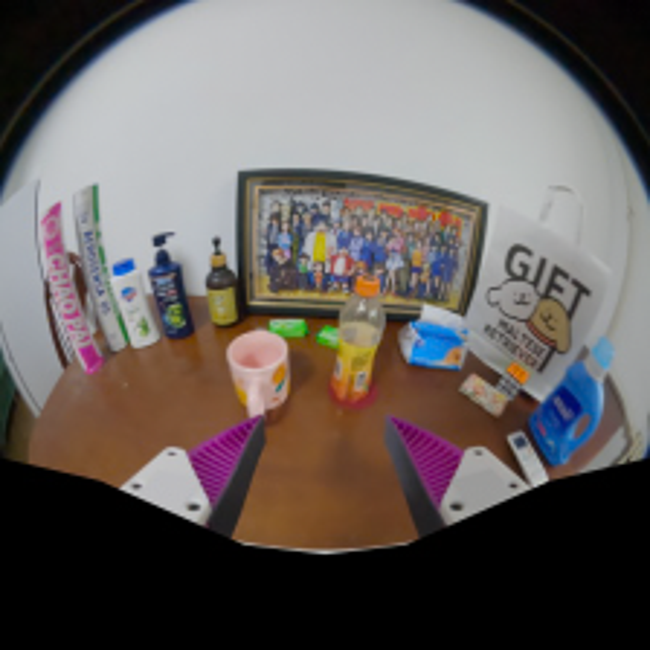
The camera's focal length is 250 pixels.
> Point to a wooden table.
(320,500)
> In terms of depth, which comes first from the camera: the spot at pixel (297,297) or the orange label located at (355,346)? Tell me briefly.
That would be the orange label located at (355,346).
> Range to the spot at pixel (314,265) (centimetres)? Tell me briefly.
Depth: 58.5 cm.
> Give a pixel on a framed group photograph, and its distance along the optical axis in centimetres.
(358,242), 56.4 cm
